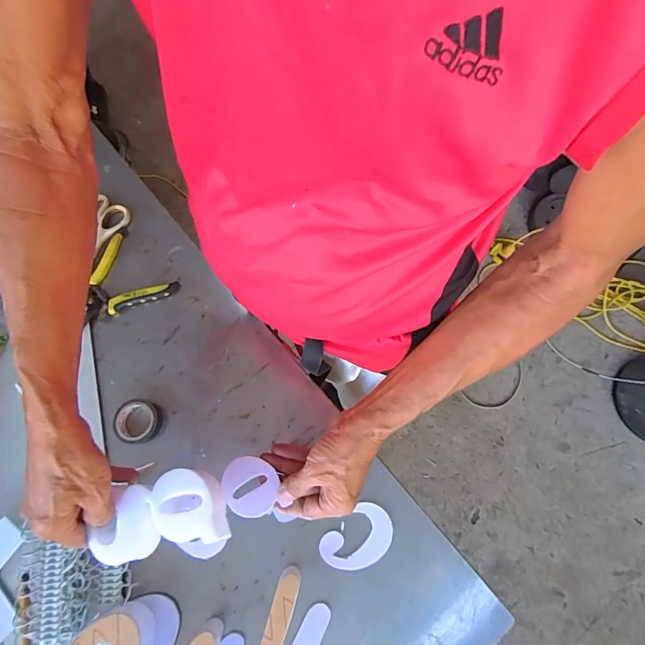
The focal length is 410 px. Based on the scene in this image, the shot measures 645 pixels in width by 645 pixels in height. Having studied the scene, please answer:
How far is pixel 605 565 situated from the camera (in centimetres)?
113.2

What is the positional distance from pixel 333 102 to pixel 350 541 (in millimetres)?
465

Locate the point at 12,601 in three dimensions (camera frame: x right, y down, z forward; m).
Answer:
(-0.356, 0.321, 0.459)

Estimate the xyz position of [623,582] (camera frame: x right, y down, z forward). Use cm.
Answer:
(82.0, 71.0, 111.9)

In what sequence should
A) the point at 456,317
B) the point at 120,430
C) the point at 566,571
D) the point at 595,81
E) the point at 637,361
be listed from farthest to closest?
the point at 637,361
the point at 566,571
the point at 120,430
the point at 456,317
the point at 595,81

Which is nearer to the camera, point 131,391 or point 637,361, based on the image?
point 131,391

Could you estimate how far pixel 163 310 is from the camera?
0.589 metres

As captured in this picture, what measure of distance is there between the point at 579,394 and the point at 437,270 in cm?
121.3

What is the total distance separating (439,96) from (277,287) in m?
0.200

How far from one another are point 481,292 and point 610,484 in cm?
119.7

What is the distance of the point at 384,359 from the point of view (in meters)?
0.468

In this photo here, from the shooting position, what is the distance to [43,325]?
0.320m

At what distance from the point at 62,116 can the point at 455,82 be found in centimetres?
29.4

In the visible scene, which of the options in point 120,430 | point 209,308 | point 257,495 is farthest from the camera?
point 209,308

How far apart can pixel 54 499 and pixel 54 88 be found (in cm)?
31.3

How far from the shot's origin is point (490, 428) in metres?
1.269

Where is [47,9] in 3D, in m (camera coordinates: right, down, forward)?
(-0.161, -0.183, 0.237)

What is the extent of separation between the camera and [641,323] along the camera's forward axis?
1309 millimetres

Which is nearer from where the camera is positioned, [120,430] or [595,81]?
[595,81]

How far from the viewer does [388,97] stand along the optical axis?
0.621 ft

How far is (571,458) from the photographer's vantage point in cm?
123.9

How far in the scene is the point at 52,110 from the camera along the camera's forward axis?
0.301m

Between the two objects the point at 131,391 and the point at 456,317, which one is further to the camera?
the point at 131,391
